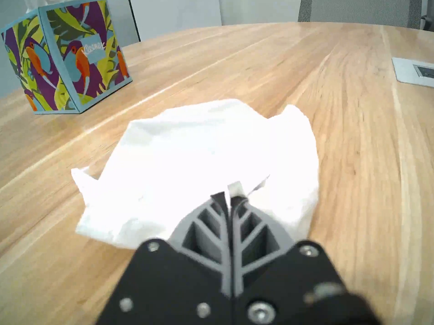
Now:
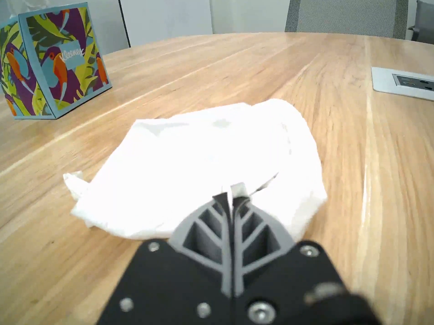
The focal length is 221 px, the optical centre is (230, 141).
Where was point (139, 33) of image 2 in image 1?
[149, 26]
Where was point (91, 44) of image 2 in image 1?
[111, 38]
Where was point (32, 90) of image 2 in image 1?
[54, 85]
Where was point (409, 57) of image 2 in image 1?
[427, 47]
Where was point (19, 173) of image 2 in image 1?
[48, 169]
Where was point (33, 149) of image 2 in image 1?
[60, 144]
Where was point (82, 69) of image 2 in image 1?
[104, 62]
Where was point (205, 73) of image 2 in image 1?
[225, 65]
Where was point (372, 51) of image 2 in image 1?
[390, 42]
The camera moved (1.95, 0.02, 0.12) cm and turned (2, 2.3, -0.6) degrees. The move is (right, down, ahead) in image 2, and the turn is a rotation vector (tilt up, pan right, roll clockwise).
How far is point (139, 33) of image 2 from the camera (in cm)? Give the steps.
Match in image 1: (149, 26)
Lens distortion: too large to triangulate
Depth ≈ 186.4 cm
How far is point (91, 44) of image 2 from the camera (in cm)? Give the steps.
Match in image 1: (111, 38)
Lens distortion: too large to triangulate
Depth ≈ 28.8 cm
